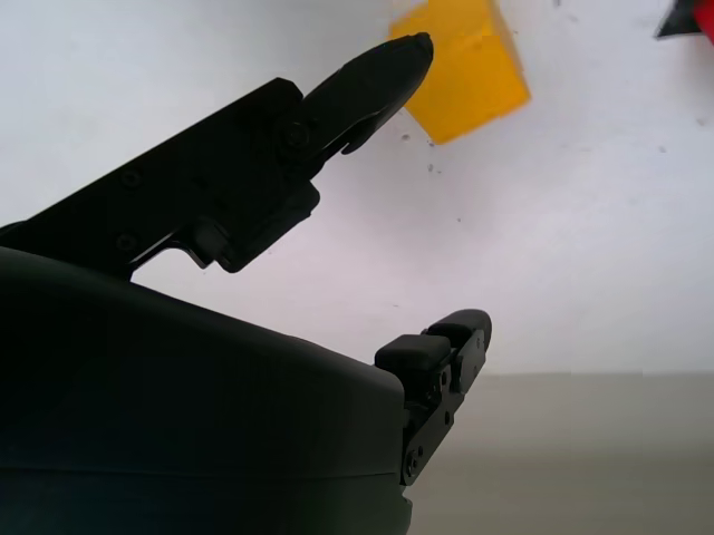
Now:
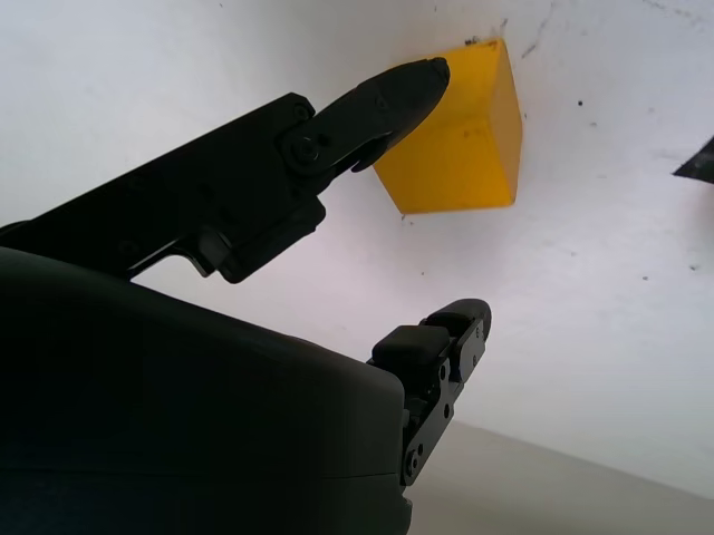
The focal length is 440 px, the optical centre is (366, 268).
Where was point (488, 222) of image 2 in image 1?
[505, 144]
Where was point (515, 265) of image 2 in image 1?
[540, 179]
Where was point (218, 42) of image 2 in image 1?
[240, 54]
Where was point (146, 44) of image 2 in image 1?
[178, 76]
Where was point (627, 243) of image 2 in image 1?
[633, 121]
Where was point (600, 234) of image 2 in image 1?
[607, 120]
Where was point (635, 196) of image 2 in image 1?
[628, 72]
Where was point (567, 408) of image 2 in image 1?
[625, 318]
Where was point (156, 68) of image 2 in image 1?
[190, 96]
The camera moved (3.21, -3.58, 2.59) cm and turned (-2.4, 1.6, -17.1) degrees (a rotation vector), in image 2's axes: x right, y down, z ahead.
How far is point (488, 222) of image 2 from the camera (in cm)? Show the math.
Match in image 1: (505, 144)
Lens distortion: small
Corrected for the turn = (505, 144) rotated by (2.4, -1.6, 17.1) degrees = (526, 170)
Disparity in y = 170 − 222 = -52 px
Pixels from centre = 170 − 268 = -98 px
Depth = (focal length × move down − pixels from centre × move ahead) ÷ disparity = (440 × (-3.58) − (-98) × 2.59) ÷ (-52) = (-1575.2 − (-253.82)) ÷ (-52) = -1321.38 ÷ (-52) = 25.4 cm
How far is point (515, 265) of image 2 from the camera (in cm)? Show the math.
Match in image 1: (540, 179)
Lens distortion: small
Corrected for the turn = (540, 179) rotated by (2.4, -1.6, 17.1) degrees = (548, 214)
Disparity in y = 214 − 265 = -51 px
Pixels from centre = 214 − 268 = -54 px
Depth = (focal length × move down − pixels from centre × move ahead) ÷ disparity = (440 × (-3.58) − (-54) × 2.59) ÷ (-51) = (-1575.2 − (-139.86)) ÷ (-51) = -1435.34 ÷ (-51) = 28.1 cm
